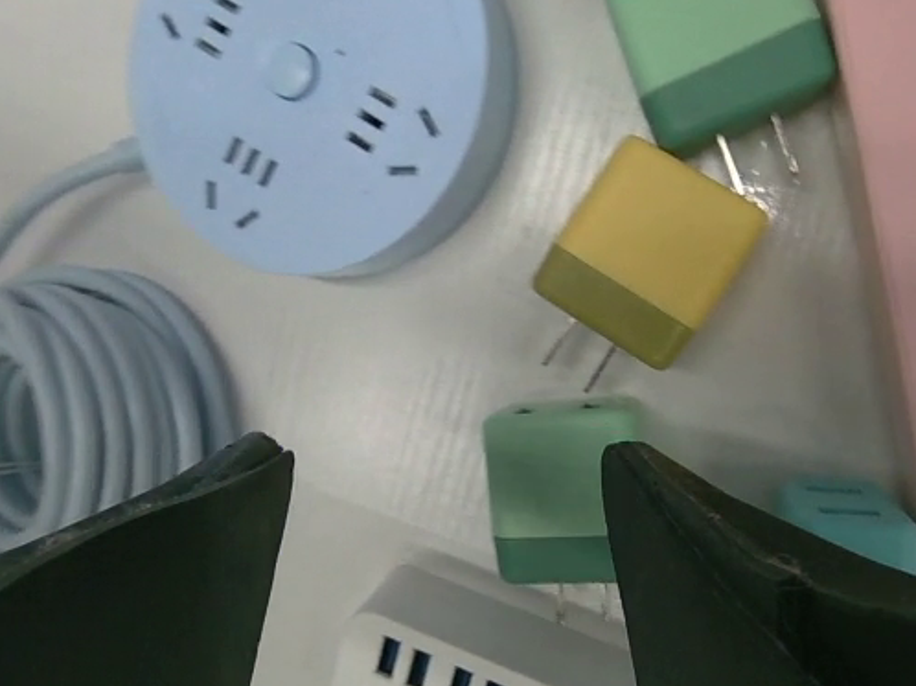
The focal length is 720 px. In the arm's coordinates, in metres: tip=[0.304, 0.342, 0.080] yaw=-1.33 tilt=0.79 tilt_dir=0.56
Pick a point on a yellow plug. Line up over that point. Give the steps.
Yellow plug: pixel (657, 241)
Where the gripper would land: (497, 415)
Error right in the picture ≈ 0.040 m
Error up in the picture ≈ 0.046 m
Picture right, in the arm's axes = (cos(yaw), sin(yaw)) = (cos(-1.33), sin(-1.33)) = (0.238, -0.971)
Picture up, in the arm's axes = (-sin(yaw), cos(yaw)) = (0.971, 0.238)
Move = error right × picture right + error up × picture up = 0.040 × (0.238, -0.971) + 0.046 × (0.971, 0.238) = (0.054, -0.028) m
New position = tip + move = (0.304, 0.342) + (0.054, -0.028) = (0.358, 0.314) m
Distance to move = √(0.054² + (-0.028)²) = 0.061 m
Lined up before the move (within 0.02 m)? 0.061 ≥ 0.02, so no
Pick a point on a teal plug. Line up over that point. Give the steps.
Teal plug: pixel (543, 445)
Where the gripper would land: (497, 415)
Error right in the picture ≈ 0.014 m
Error up in the picture ≈ -0.006 m
Picture right, in the arm's axes = (cos(yaw), sin(yaw)) = (cos(-1.33), sin(-1.33)) = (0.238, -0.971)
Picture up, in the arm's axes = (-sin(yaw), cos(yaw)) = (0.971, 0.238)
Move = error right × picture right + error up × picture up = 0.014 × (0.238, -0.971) + (-0.006) × (0.971, 0.238) = (-0.002, -0.015) m
New position = tip + move = (0.304, 0.342) + (-0.002, -0.015) = (0.302, 0.327) m
Distance to move = √((-0.002)² + (-0.015)²) = 0.015 m
Lined up before the move (within 0.02 m)? 0.015 < 0.02, so yes
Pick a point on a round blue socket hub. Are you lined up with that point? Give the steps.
Round blue socket hub: pixel (322, 81)
Where the gripper would land: (497, 415)
Error right in the picture ≈ -0.046 m
Error up in the picture ≈ 0.088 m
Picture right, in the arm's axes = (cos(yaw), sin(yaw)) = (cos(-1.33), sin(-1.33)) = (0.238, -0.971)
Picture up, in the arm's axes = (-sin(yaw), cos(yaw)) = (0.971, 0.238)
Move = error right × picture right + error up × picture up = -0.046 × (0.238, -0.971) + 0.088 × (0.971, 0.238) = (0.074, 0.066) m
New position = tip + move = (0.304, 0.342) + (0.074, 0.066) = (0.378, 0.408) m
Distance to move = √(0.074² + 0.066²) = 0.099 m
Lined up (within 0.02 m)? 0.099 ≥ 0.02, so no
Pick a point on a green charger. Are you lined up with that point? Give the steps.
Green charger: pixel (720, 22)
Where the gripper would land: (497, 415)
Error right in the picture ≈ 0.052 m
Error up in the picture ≈ 0.094 m
Picture right, in the arm's axes = (cos(yaw), sin(yaw)) = (cos(-1.33), sin(-1.33)) = (0.238, -0.971)
Picture up, in the arm's axes = (-sin(yaw), cos(yaw)) = (0.971, 0.238)
Move = error right × picture right + error up × picture up = 0.052 × (0.238, -0.971) + 0.094 × (0.971, 0.238) = (0.104, -0.028) m
New position = tip + move = (0.304, 0.342) + (0.104, -0.028) = (0.408, 0.314) m
Distance to move = √(0.104² + (-0.028)²) = 0.108 m
Lined up (within 0.02 m)? 0.108 ≥ 0.02, so no
